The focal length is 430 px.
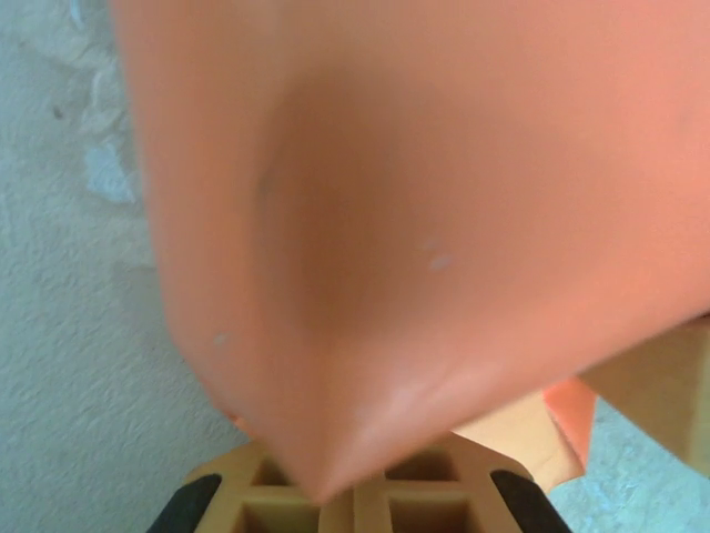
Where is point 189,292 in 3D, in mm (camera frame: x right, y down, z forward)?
(-31, 6, 83)

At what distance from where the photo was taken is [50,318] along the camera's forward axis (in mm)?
76

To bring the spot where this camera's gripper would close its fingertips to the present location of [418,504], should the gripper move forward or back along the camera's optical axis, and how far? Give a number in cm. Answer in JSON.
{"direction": "back", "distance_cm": 3.5}

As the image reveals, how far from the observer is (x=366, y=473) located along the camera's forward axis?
2.52 inches

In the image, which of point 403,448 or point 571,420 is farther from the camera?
point 571,420

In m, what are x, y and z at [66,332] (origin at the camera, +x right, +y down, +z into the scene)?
(-0.051, 0.012, 0.077)

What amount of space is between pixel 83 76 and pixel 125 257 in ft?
0.113

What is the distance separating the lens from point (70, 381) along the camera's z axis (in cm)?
7.7

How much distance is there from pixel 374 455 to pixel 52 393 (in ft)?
0.190

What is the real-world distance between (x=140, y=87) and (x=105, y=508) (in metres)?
0.079

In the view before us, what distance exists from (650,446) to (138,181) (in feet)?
0.573

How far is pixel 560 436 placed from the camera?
0.414ft

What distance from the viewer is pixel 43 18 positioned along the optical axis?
7.8 centimetres

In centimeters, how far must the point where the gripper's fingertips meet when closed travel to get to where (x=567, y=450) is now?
7.5

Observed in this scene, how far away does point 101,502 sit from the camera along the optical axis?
3.10 inches

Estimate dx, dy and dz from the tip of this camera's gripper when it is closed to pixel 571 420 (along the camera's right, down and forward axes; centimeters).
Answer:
(6.5, 1.2, 3.4)

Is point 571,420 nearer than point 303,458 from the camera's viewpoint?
No

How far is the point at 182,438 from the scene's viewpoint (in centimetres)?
8.5

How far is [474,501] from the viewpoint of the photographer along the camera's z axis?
5.7 cm

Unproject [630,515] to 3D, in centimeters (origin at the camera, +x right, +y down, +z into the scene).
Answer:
(9.2, 8.3, 14.0)

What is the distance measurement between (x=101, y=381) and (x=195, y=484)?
3.1cm

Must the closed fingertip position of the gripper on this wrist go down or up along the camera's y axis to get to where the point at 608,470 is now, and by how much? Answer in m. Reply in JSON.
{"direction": "down", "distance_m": 0.032}

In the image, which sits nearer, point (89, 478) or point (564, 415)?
point (89, 478)

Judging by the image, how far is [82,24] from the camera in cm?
8.0

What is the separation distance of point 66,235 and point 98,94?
27 mm
